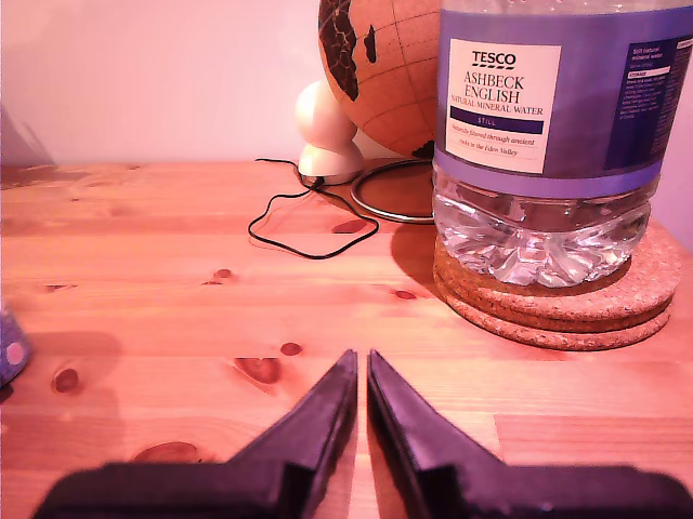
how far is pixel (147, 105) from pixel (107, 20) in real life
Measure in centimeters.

Approx. 11.9 centimeters.

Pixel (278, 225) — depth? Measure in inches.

Approx. 21.1 inches.

